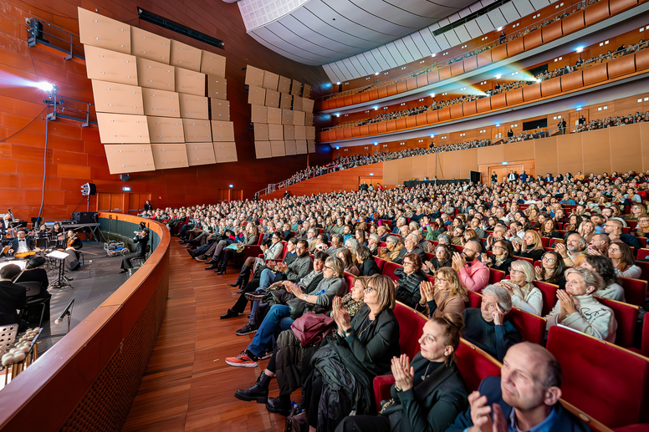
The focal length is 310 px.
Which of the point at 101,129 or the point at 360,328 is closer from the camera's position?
the point at 360,328

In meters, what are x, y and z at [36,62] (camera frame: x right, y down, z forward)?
(-8.84, -4.72, 9.39)

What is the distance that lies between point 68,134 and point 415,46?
1667 cm

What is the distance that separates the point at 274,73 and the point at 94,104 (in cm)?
890

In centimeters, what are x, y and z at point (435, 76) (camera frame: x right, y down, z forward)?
(548, -690, 1517)

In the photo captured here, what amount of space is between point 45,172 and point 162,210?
3542 mm

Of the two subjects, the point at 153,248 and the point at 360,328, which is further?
the point at 153,248

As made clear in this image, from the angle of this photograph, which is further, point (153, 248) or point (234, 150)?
point (234, 150)

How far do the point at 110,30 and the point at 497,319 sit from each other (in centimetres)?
1361

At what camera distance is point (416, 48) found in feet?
56.1

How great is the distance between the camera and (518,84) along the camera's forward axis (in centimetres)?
1331

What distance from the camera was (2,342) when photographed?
2.04m

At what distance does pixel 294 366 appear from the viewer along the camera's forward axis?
182cm

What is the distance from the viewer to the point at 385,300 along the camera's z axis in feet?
5.22

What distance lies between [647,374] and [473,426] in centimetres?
66

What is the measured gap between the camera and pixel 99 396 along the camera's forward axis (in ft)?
4.38

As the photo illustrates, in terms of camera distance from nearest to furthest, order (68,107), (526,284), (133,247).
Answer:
(526,284)
(133,247)
(68,107)

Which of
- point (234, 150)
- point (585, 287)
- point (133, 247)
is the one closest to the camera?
point (585, 287)

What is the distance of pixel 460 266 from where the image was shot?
97.0 inches

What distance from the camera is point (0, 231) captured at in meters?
7.46

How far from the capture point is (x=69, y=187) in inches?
406

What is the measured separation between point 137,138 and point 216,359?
11465 mm

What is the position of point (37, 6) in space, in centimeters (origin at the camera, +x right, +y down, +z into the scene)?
(-873, -638, 930)
